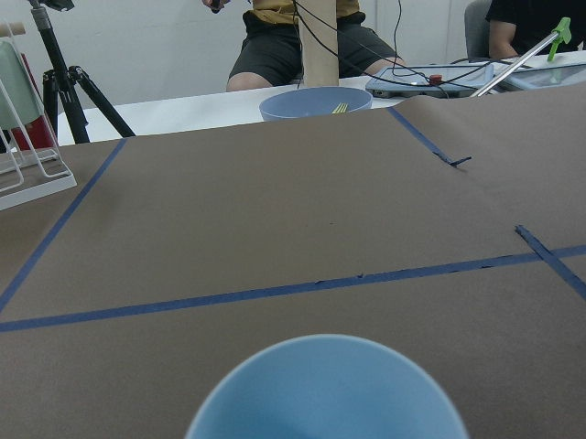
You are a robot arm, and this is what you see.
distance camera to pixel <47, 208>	45.6 cm.
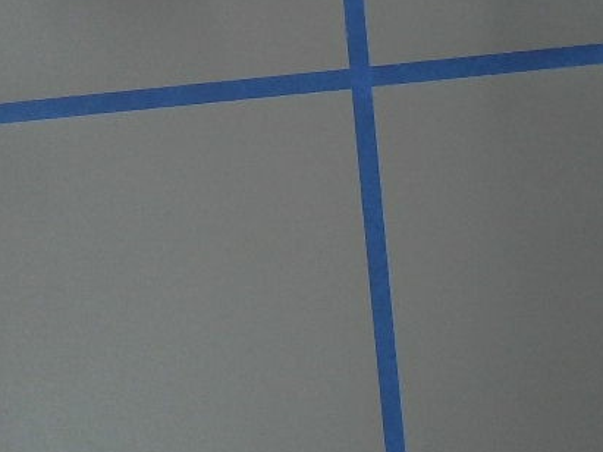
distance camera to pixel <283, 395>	35.0 cm.
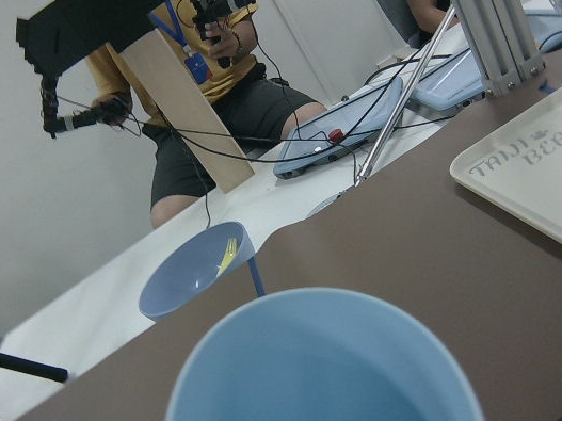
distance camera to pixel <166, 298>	77.5 cm.
